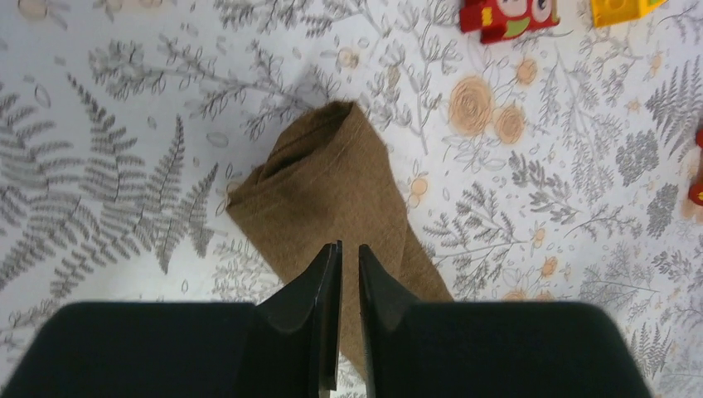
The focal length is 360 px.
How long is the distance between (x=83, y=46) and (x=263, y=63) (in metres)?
0.075

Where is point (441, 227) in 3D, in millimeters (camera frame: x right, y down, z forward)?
(63, 18, 253)

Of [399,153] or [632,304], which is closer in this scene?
[399,153]

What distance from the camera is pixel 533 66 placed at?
256mm

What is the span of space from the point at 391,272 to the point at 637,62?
297mm

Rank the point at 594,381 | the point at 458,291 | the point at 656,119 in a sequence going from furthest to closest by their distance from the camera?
the point at 656,119 → the point at 458,291 → the point at 594,381

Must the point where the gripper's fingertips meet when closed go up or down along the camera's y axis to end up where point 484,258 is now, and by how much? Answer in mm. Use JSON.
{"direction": "down", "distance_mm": 25}

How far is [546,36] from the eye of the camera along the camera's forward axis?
0.838 ft

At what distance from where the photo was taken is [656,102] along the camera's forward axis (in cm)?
33.4

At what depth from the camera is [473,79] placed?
0.775ft

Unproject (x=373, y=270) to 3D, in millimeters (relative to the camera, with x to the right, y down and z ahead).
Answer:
(6, 20, 108)

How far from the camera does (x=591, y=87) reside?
0.289 metres

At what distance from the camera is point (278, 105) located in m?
0.186

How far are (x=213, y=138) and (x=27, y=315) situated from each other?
0.115 meters

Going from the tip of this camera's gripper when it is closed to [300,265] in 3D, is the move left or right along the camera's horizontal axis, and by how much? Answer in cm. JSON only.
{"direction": "left", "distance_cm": 2.5}

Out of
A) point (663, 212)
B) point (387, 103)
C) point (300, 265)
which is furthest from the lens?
point (663, 212)

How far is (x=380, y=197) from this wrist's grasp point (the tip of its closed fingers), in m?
0.045

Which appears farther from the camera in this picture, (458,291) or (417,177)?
(458,291)

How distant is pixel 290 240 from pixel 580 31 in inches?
10.63

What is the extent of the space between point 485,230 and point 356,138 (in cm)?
15.3

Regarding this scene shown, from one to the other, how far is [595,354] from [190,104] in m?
0.180

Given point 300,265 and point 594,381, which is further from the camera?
point 300,265

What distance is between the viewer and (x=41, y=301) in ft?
0.527

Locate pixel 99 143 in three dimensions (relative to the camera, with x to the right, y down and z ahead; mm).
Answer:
(-113, -26, 157)

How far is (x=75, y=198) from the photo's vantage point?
6.20 inches

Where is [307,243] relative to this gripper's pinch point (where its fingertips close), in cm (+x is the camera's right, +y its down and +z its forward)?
(-2.0, 0.2, 2.9)

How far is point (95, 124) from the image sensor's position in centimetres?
15.5
